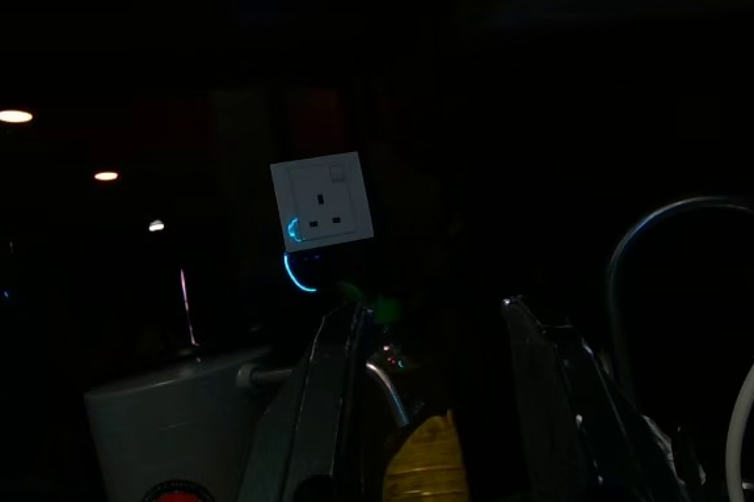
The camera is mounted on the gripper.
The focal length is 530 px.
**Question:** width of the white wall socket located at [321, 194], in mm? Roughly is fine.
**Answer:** 84 millimetres

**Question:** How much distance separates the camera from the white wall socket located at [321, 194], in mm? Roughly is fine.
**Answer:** 499 millimetres

